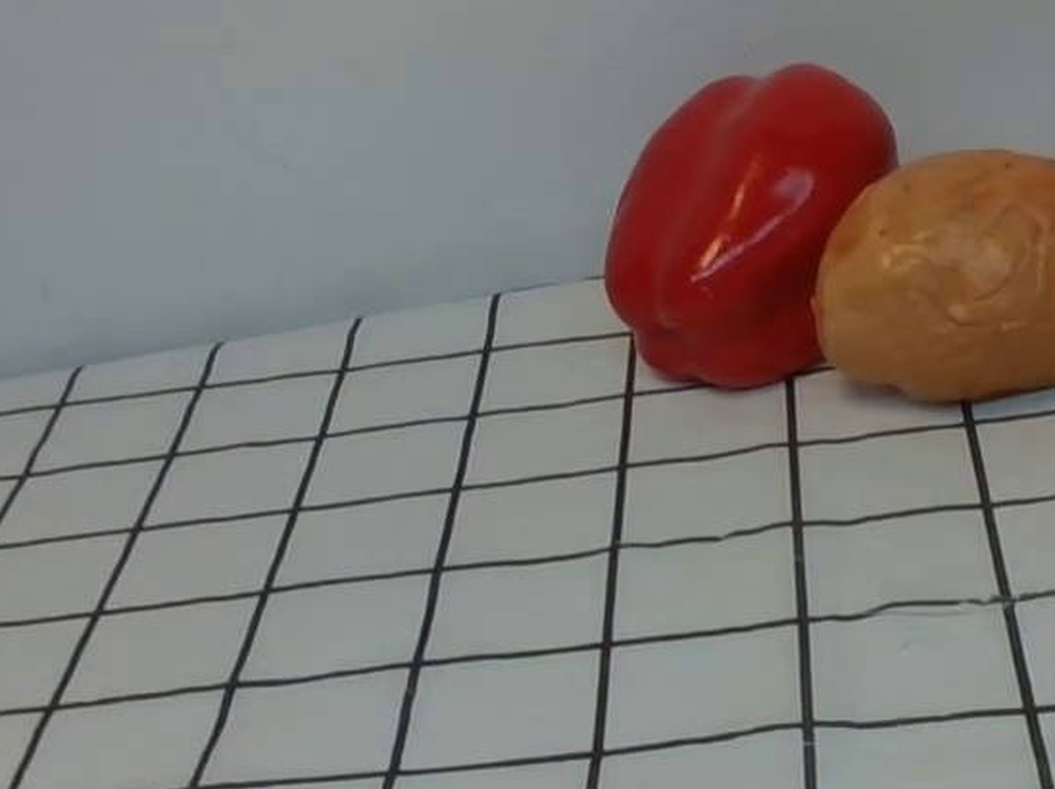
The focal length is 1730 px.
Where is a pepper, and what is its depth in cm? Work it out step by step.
Position in the image: (761, 160)
Edge pixels: (682, 378), (801, 64)
Size in the image = sqrt((801 - 682)^2 + (378 - 64)^2) = 336 px
Actual size: about 8.9 cm
Distance = focal length * actual size / size in the image = 1730 * 8.9 / 336 = 45.8 cm
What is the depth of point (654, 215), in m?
0.47
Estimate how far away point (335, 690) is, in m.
0.41
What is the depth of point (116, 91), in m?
0.52
